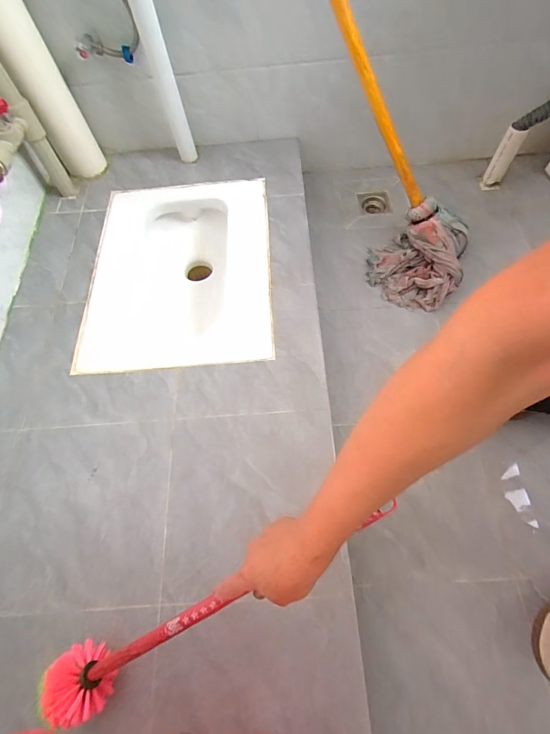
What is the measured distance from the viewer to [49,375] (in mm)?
739

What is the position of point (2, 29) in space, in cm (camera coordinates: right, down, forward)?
(-58.1, -71.7, 75.8)

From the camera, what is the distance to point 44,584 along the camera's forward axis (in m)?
0.573

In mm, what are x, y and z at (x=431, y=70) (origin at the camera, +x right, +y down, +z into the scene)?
(421, -797, 956)

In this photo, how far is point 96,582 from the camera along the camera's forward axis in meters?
0.576

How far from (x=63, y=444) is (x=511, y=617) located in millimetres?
870

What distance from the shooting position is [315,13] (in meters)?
0.843

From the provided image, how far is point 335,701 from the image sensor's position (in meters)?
0.493

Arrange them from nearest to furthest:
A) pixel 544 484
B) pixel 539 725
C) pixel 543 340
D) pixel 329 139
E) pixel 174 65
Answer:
pixel 543 340
pixel 539 725
pixel 544 484
pixel 174 65
pixel 329 139

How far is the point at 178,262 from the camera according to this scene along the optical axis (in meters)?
1.042

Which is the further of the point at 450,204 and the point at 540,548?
the point at 450,204

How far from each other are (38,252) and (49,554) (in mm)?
728

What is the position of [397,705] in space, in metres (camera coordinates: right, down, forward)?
(0.198, 0.548, 0.576)

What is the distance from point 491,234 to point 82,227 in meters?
1.132

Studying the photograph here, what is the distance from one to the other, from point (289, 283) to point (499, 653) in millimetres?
798

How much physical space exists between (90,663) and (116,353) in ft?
1.818

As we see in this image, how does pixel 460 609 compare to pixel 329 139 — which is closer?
pixel 460 609

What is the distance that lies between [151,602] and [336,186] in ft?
3.952

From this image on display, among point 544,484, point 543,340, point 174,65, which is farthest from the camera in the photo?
point 174,65

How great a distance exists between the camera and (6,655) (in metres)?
0.533

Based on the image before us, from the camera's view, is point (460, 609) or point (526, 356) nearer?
point (526, 356)

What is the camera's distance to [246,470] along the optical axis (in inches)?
25.07

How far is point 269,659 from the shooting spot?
1.692ft
